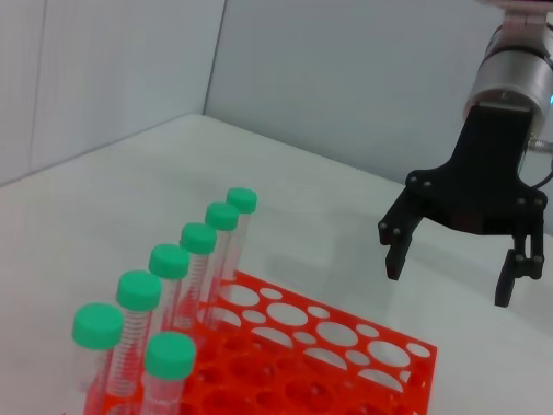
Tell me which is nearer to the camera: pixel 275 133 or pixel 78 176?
pixel 78 176

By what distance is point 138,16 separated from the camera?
29.27 inches

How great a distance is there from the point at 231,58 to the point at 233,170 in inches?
8.74

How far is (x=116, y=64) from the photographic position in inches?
29.10

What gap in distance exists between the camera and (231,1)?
37.01 inches

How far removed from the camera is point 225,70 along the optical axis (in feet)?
3.199

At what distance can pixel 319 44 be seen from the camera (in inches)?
36.23

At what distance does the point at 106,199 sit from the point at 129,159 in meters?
0.117

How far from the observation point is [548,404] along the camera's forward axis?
536 mm

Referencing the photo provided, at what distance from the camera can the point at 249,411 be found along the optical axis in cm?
35.7

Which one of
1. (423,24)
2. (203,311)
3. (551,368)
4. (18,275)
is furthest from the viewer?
(423,24)

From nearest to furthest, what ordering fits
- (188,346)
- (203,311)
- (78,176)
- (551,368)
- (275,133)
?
(188,346) → (203,311) → (551,368) → (78,176) → (275,133)

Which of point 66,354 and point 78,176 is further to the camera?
point 78,176

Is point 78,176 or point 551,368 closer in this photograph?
point 551,368

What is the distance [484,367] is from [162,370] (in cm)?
36.6

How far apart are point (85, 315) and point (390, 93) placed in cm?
69.8

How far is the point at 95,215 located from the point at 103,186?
65 mm

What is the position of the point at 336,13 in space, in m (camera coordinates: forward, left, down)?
(0.899, -0.080, -0.258)

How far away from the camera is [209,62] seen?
0.969 meters

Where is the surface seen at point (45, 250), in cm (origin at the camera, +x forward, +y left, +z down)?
(55.2, 19.0, 3.5)

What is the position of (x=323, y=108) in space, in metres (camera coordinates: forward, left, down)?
(0.949, -0.067, -0.140)

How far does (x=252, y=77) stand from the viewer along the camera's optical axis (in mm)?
966

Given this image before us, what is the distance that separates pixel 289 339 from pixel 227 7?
24.24 inches
